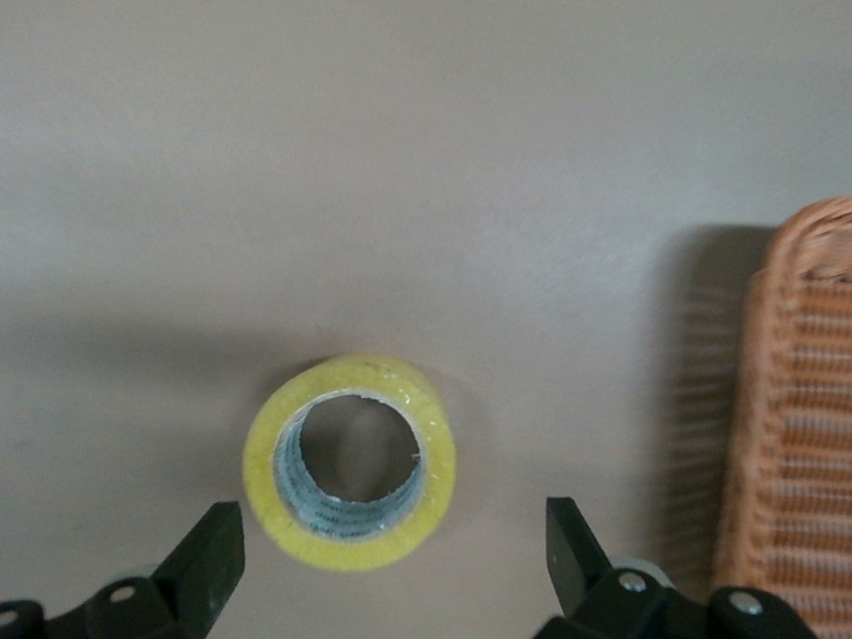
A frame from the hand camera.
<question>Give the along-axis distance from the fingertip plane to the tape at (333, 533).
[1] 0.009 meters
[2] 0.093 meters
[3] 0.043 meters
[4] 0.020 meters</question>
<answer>2</answer>
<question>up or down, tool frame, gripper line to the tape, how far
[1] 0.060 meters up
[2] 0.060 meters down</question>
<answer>2</answer>
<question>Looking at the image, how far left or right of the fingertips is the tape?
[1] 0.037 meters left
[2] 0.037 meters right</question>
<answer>1</answer>
